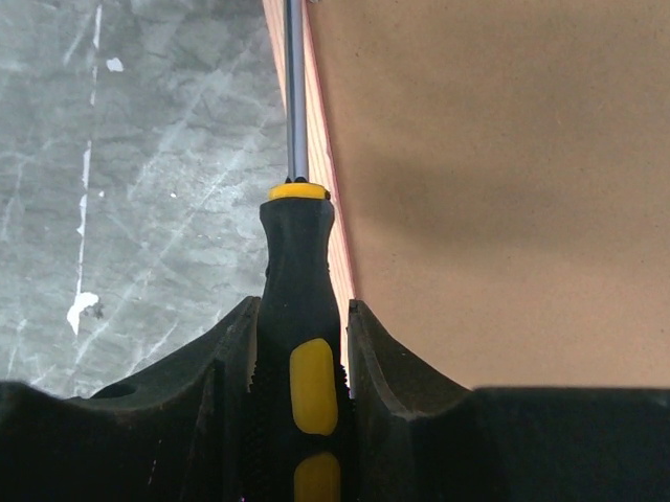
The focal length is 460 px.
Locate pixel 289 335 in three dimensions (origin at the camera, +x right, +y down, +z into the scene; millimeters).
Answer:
(-12, 21, 115)

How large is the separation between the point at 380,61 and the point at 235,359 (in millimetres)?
130

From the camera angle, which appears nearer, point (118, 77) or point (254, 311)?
point (254, 311)

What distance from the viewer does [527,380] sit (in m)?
0.231

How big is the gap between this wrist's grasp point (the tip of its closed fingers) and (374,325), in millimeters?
40

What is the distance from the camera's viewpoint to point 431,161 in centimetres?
19.0

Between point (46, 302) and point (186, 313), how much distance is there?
81 millimetres

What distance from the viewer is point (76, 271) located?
0.236m

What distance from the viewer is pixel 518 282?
0.684ft

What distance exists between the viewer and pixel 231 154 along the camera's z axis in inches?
8.01

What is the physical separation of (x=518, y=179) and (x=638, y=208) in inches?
2.03

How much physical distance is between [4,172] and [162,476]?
8.60 inches

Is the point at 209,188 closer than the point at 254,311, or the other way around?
the point at 254,311

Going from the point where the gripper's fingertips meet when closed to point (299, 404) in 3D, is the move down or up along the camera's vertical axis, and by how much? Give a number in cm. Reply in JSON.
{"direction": "down", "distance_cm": 1.7}

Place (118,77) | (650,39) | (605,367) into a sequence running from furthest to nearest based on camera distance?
(605,367) → (118,77) → (650,39)

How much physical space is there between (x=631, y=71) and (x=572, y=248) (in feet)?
0.238

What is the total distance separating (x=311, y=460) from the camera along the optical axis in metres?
0.098

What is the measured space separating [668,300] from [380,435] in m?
0.196

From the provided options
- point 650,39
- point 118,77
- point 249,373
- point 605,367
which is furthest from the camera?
point 605,367

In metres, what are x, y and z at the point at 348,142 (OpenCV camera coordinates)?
(0.005, -0.045, 0.189)

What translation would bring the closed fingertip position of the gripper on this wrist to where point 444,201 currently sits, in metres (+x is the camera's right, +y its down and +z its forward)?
(0.057, -0.039, 0.047)

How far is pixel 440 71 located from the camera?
177mm

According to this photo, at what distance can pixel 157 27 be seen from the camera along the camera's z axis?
183mm

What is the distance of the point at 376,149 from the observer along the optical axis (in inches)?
7.46

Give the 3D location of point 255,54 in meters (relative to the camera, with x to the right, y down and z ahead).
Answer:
(-0.033, -0.081, 0.185)

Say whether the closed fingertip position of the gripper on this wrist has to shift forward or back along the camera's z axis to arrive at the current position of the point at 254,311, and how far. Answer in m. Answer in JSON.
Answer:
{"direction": "back", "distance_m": 0.018}

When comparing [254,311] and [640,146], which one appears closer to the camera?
[254,311]
